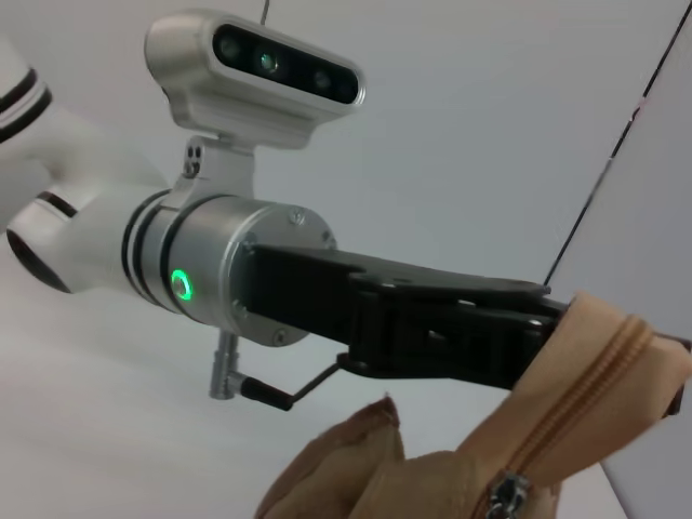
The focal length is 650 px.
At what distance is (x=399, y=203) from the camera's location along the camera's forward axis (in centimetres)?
74.6

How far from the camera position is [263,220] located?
247 mm

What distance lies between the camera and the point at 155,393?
511 millimetres

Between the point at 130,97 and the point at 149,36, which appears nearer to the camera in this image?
the point at 149,36

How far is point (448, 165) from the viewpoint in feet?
2.378

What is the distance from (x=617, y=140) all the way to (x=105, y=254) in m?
0.586

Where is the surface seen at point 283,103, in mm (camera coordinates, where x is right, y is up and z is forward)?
(-30, 69, 286)

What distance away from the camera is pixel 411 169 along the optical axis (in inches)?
28.58

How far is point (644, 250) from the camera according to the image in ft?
2.204

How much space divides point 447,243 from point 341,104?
1.586 ft

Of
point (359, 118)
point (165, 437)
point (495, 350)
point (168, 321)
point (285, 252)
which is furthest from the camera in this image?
point (359, 118)

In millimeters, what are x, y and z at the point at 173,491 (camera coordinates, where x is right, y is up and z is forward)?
(-120, -153, 439)

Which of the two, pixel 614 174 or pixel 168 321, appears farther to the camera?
pixel 614 174

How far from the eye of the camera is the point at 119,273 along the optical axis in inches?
11.96

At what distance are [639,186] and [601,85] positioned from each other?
114 millimetres

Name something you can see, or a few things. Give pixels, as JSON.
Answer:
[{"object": "zipper", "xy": [589, 383]}]

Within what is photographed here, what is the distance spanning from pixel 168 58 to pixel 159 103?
0.455m

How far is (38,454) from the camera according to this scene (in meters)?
0.430
